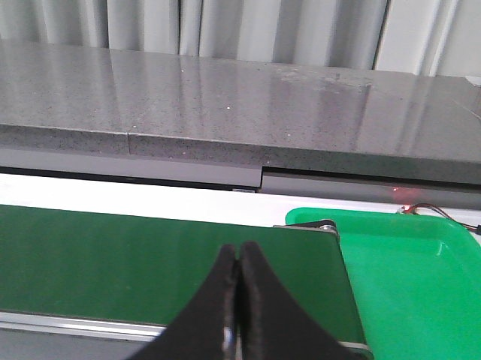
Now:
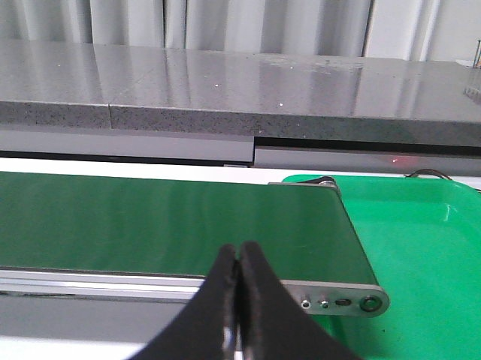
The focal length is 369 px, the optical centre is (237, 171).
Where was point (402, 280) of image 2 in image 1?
[390, 322]
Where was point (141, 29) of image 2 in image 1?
[157, 37]
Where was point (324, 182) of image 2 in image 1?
[324, 226]
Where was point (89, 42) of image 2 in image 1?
[106, 46]
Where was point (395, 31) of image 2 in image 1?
[407, 46]
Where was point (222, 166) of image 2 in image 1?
[230, 190]
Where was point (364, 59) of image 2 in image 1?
[374, 73]
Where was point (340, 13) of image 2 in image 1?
[353, 26]
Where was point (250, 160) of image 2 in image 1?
[258, 185]
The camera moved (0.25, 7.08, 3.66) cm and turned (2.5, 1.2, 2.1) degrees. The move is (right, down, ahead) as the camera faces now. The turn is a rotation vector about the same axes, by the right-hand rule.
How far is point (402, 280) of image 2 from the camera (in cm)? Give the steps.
Match in image 1: (390, 322)
Lens distortion: small
With the camera's turn undone = (390, 322) rotated by (-2.5, -1.2, -2.1) degrees = (390, 334)
Disparity in y = 334 − 280 = 54 px
Pixels from centre = 334 − 171 = 163 px
Depth = (focal length × move down − pixels from centre × move ahead) ÷ disparity = (369 × 7.08 − 163 × 3.66) ÷ 54 = (2612.52 − 596.58) ÷ 54 = 2015.94 ÷ 54 = 37.3 cm
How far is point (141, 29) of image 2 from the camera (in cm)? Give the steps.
Match in image 1: (157, 37)
Lens distortion: small
With the camera's turn undone = (157, 37) rotated by (-2.5, -1.2, -2.1) degrees = (146, 57)
Disparity in y = 57 − 29 = 28 px
Pixels from centre = 57 − 171 = -114 px
Depth = (focal length × move down − pixels from centre × move ahead) ÷ disparity = (369 × 7.08 − (-114) × 3.66) ÷ 28 = (2612.52 − (-417.24)) ÷ 28 = 3029.76 ÷ 28 = 108.2 cm
